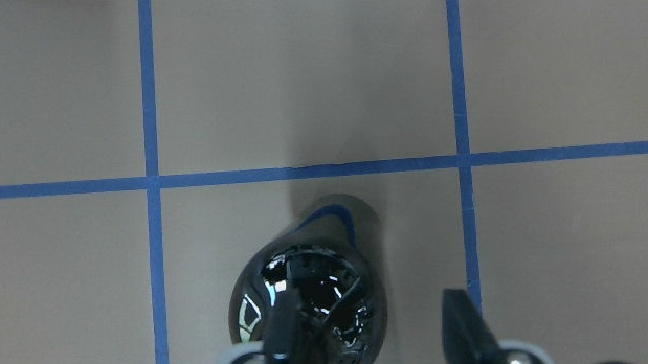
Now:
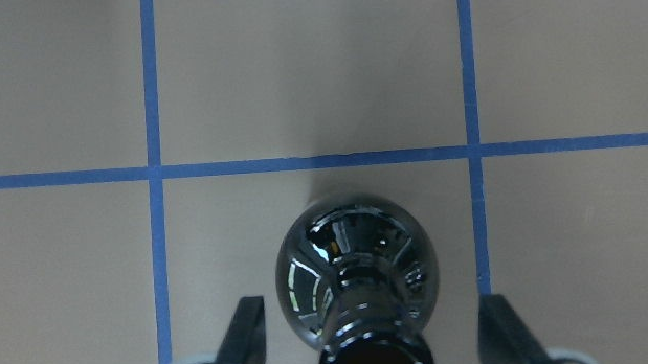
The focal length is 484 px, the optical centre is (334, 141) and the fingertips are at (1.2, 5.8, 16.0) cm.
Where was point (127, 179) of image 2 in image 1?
[125, 189]
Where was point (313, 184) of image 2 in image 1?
[308, 194]
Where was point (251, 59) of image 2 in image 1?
[249, 70]
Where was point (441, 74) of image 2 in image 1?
[431, 85]
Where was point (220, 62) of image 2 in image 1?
[218, 73]
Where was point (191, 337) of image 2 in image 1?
[187, 343]
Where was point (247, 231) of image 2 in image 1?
[244, 240]
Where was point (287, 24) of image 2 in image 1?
[283, 36]
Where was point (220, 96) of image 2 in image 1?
[217, 107]
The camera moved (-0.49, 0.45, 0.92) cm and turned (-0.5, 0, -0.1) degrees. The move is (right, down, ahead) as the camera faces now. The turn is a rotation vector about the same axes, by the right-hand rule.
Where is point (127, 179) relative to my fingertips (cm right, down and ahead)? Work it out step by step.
Match in image 1: (125, 189)
Lens distortion: small
Corrected for the turn = (125, 189) rotated by (0.5, 0, 0.1) degrees = (125, 184)
Shift in y = 184 - 179 = 5 px, too small to triangulate
Depth: about 36.3 cm
Right of the camera = (x - centre x) * depth / focal length = (127 - 334) * 36.3 / 484 = -15.5 cm
Down from the camera = (y - centre y) * depth / focal length = (179 - 141) * 36.3 / 484 = 2.8 cm
From the fingertips = (right, down, depth) - fingertips = (-15.5, 2.8, 36.3) - (1.2, 5.8, 16.0) = (-16.7, -3.0, 20.3) cm
Between the fingers? no
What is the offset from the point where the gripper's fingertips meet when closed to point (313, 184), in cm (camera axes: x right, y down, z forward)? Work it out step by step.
Match in image 1: (308, 194)
Lens distortion: small
Corrected for the turn = (308, 194) rotated by (0.5, 0, 0.1) degrees = (308, 190)
Shift in y = 190 - 184 = 6 px, too small to triangulate
Depth: about 36.4 cm
Right of the camera = (x - centre x) * depth / focal length = (313 - 334) * 36.4 / 484 = -1.6 cm
Down from the camera = (y - centre y) * depth / focal length = (184 - 141) * 36.4 / 484 = 3.2 cm
From the fingertips = (right, down, depth) - fingertips = (-1.6, 3.2, 36.4) - (1.2, 5.8, 16.0) = (-2.8, -2.6, 20.4) cm
Between the fingers? no
